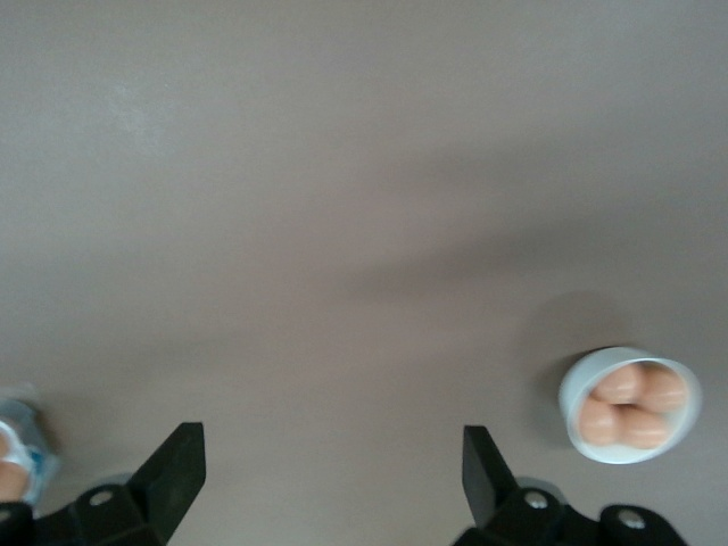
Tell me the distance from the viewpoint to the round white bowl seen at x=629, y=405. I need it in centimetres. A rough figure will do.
43 cm.
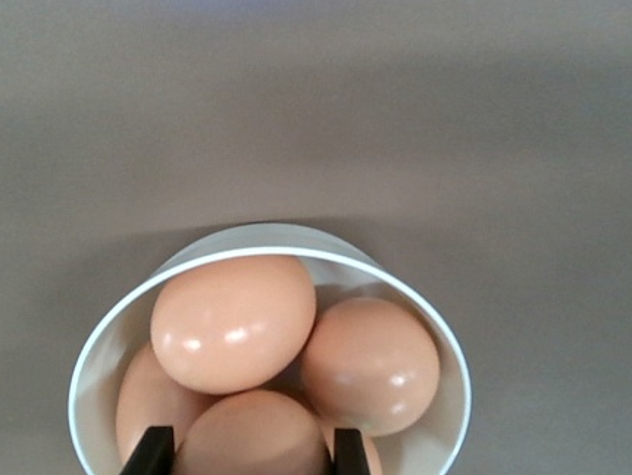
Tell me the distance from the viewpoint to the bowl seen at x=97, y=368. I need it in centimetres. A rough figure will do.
17 cm.
